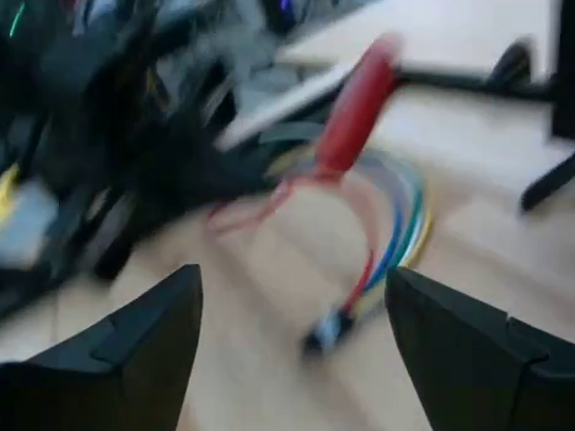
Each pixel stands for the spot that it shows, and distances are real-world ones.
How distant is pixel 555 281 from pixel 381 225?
0.121 m

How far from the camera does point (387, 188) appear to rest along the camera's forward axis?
36.2 centimetres

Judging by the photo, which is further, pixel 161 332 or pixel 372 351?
pixel 372 351

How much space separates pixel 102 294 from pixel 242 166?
224 mm

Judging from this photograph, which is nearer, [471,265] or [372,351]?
[372,351]

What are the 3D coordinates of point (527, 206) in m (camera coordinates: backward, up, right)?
(-0.292, 0.006, 0.170)

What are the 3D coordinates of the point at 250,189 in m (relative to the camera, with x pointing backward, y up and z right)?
(-0.239, 0.016, -0.023)

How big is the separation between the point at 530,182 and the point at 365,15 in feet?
2.346

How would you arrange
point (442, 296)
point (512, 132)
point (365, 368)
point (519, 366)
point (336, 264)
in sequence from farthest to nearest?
point (512, 132), point (336, 264), point (365, 368), point (442, 296), point (519, 366)

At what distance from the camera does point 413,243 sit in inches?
11.79

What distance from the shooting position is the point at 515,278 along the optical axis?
0.252 metres

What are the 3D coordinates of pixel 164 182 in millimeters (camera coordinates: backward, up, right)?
(-232, 20, -74)

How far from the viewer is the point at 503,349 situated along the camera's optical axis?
0.211ft

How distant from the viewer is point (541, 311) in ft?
0.757

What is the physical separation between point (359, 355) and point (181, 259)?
200 millimetres

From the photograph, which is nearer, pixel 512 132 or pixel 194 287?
pixel 194 287

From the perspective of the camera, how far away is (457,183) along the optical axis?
1.110 ft

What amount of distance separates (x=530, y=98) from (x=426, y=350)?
1.291 ft

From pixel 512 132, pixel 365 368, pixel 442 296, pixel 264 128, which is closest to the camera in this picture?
pixel 442 296

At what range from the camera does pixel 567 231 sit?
0.880 ft

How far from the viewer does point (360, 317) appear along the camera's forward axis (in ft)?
0.864

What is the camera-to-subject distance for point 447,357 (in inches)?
3.11

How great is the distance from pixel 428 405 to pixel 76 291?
0.387 metres
